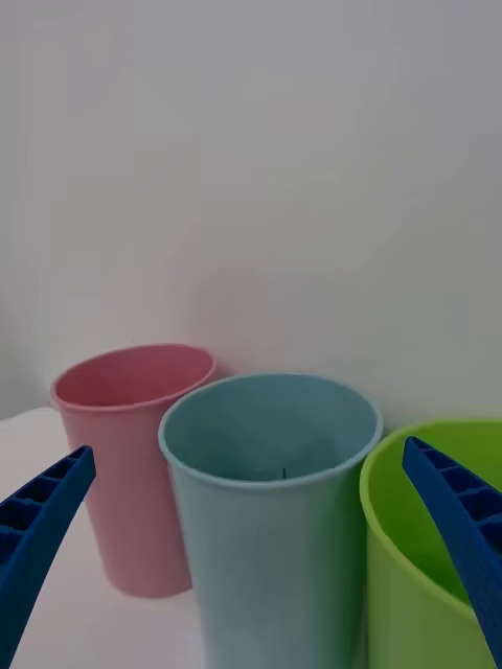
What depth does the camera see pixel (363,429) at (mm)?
approx. 316 mm
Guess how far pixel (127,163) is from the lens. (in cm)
approx. 47.4 cm
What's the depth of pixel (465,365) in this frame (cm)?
approx. 30.2 cm
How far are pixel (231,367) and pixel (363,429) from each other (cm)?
approx. 18.7 cm
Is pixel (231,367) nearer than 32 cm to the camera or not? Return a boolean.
false
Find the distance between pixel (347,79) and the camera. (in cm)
approx. 29.6 cm
